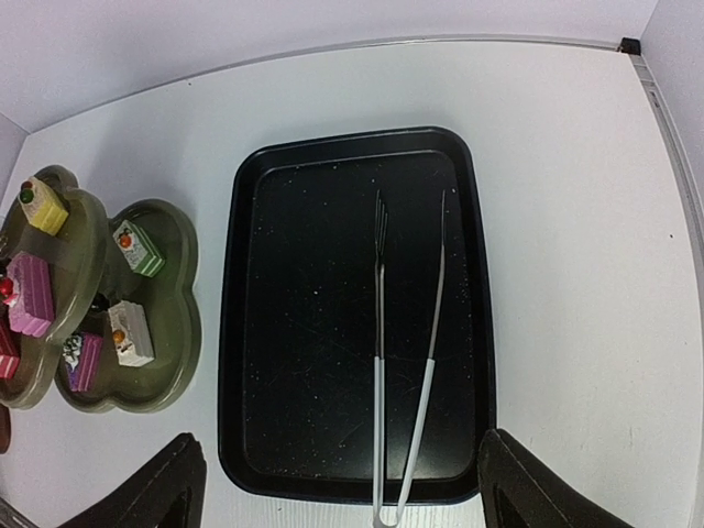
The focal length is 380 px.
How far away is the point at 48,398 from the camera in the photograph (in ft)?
1.281

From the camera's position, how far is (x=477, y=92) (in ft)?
1.247

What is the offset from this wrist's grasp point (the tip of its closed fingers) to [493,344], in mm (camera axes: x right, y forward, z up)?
(121, 191, -12)

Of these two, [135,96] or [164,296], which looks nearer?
[164,296]

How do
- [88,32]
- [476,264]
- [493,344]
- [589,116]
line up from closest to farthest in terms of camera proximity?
[493,344], [476,264], [589,116], [88,32]

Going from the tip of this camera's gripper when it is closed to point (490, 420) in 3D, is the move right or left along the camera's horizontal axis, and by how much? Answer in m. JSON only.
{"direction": "right", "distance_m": 0.117}

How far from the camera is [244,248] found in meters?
0.375

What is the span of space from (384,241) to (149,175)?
1.072 ft

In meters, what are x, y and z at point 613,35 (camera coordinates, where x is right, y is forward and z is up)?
(0.377, 0.369, 0.321)

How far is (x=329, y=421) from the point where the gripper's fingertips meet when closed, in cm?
23.9

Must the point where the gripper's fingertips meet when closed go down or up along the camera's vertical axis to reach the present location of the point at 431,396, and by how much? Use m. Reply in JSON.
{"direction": "down", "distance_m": 0.060}

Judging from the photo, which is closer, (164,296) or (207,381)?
(207,381)

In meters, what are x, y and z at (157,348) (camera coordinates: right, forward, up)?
(-0.201, 0.368, -0.090)

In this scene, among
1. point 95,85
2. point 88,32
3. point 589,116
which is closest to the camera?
point 589,116

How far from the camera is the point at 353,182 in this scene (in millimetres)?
378

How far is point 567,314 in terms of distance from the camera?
298 mm

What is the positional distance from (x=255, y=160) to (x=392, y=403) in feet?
0.915

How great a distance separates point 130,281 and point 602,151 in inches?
21.81

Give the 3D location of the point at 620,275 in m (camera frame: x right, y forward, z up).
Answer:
(0.263, 0.293, -0.010)

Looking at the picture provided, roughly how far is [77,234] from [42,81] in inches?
18.95

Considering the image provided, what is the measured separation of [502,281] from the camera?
32.0cm

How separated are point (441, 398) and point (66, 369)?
1.488 feet

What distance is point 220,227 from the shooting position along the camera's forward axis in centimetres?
39.8

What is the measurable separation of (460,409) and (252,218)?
0.277 metres

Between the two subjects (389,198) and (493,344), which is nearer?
(493,344)

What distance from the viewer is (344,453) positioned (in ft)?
0.999

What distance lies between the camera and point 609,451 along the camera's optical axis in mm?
252
